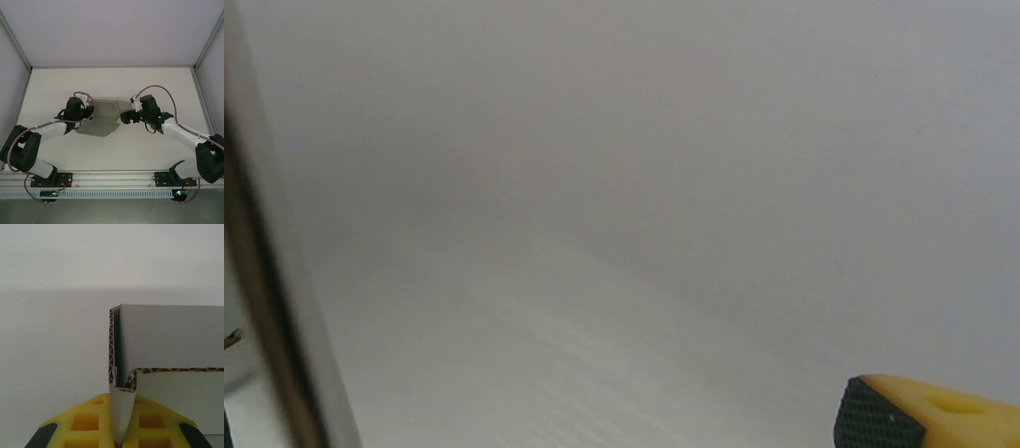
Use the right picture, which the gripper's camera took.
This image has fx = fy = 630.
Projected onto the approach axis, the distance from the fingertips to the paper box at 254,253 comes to 14.0 cm.
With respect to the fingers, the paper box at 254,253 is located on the left.
